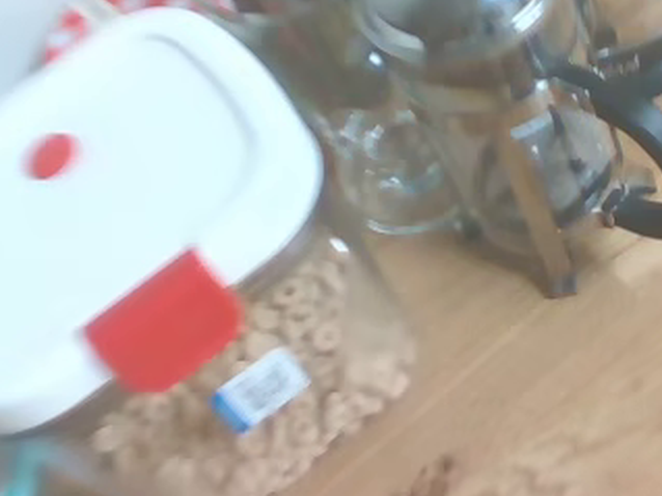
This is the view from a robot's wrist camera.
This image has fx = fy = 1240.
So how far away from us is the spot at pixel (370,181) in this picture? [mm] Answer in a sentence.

The spot at pixel (370,181) is at a depth of 521 mm.

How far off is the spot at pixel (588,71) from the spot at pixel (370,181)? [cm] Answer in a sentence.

In the real scene, the spot at pixel (370,181) and the spot at pixel (588,71) are separated by 14 cm, point to point.

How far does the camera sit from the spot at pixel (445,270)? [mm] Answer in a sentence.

From the lens, the spot at pixel (445,270) is about 523 mm away.

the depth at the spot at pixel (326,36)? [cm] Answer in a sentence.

The spot at pixel (326,36) appears at a camera distance of 51 cm.

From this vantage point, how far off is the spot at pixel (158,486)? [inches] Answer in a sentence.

The distance between the lens and the spot at pixel (158,486) is 18 in.

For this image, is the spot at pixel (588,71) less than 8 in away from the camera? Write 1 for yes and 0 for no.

0

